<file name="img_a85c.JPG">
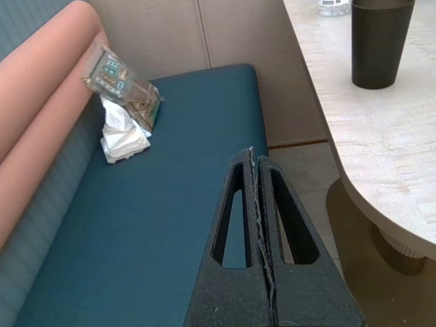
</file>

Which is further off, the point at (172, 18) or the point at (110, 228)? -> point at (172, 18)
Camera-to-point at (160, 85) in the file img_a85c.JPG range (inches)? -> 51.5
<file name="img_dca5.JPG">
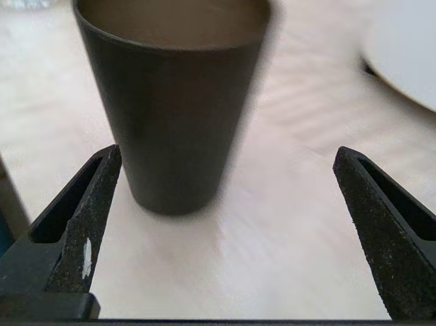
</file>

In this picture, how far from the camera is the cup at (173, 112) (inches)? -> 4.6
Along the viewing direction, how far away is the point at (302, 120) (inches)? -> 10.1
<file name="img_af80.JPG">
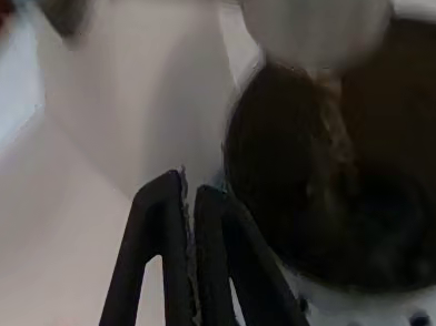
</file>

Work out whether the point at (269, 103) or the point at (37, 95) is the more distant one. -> point at (269, 103)
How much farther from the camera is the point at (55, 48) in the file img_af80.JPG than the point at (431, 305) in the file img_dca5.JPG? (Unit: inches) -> 2.2
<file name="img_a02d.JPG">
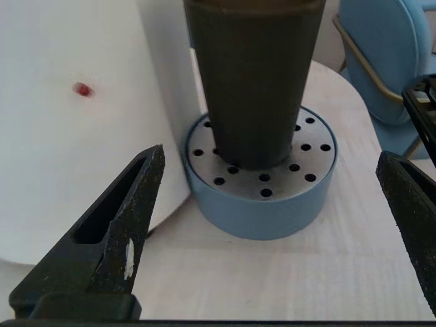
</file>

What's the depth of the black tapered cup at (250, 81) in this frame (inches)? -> 6.7
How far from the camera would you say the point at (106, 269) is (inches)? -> 3.0
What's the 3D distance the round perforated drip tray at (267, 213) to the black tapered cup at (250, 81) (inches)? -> 3.7
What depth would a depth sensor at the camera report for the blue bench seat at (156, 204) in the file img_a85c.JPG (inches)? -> 31.6
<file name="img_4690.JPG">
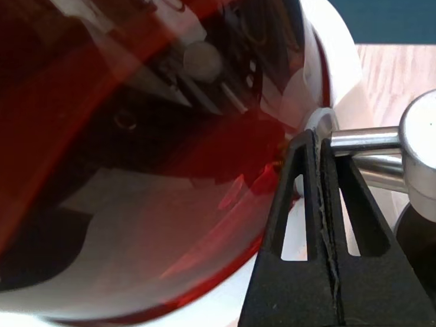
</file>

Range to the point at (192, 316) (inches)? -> 5.0
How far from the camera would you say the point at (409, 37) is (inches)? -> 29.1
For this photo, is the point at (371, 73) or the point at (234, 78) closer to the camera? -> point at (234, 78)
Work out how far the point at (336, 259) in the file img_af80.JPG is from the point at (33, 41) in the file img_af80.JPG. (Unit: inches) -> 4.1
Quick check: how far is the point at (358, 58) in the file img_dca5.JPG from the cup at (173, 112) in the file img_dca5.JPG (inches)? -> 11.9
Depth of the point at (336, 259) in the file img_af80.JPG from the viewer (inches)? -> 7.5
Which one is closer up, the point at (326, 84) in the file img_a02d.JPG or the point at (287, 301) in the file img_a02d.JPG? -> point at (287, 301) in the file img_a02d.JPG
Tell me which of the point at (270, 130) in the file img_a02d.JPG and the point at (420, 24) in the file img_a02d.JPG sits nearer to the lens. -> point at (270, 130) in the file img_a02d.JPG
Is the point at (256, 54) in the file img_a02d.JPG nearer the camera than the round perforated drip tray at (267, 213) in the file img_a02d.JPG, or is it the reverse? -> point at (256, 54) in the file img_a02d.JPG
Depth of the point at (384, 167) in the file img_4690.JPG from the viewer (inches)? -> 4.3
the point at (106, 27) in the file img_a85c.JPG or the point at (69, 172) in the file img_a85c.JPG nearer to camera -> point at (69, 172) in the file img_a85c.JPG
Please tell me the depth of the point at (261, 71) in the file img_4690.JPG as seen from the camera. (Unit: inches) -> 4.5
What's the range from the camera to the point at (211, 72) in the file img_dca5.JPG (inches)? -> 4.2
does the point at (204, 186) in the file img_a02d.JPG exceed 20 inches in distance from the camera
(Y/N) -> N.
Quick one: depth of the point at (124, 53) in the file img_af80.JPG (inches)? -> 6.5
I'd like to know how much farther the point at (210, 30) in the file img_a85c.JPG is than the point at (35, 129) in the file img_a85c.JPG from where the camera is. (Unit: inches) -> 23.7
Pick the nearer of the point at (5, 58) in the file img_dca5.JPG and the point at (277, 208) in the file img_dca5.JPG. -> point at (277, 208) in the file img_dca5.JPG
